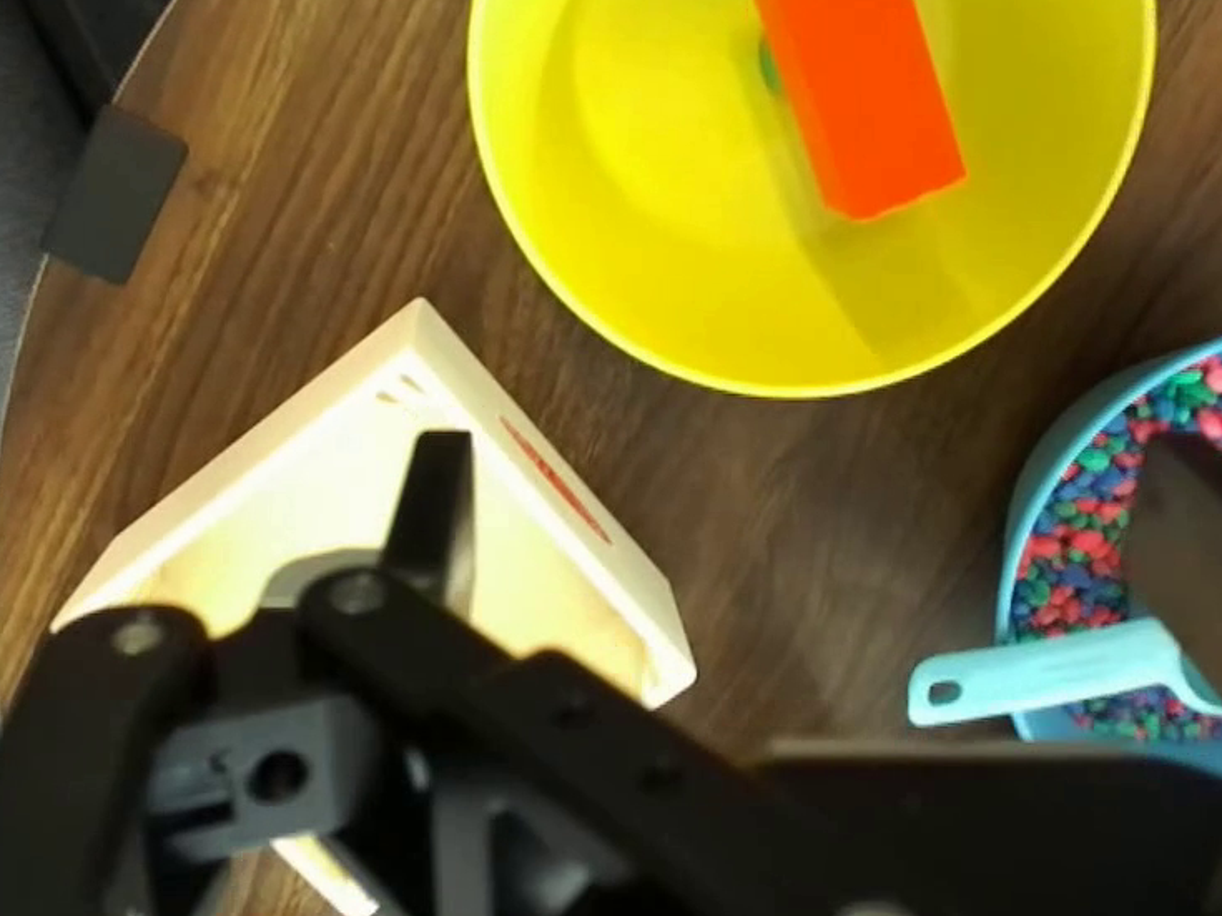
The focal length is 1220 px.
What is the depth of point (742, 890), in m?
0.072
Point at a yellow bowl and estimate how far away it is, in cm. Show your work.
Pixel: (645, 293)
Edges: (468, 71), (1153, 71)
Size in pixels = 1153 - 468 = 685 px
True size ≈ 17.5 cm
Distance from the camera = focal length × true size / size in pixels = 1220 × 17.5 / 685 = 31.2 cm
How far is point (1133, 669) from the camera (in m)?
0.356
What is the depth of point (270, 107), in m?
0.368
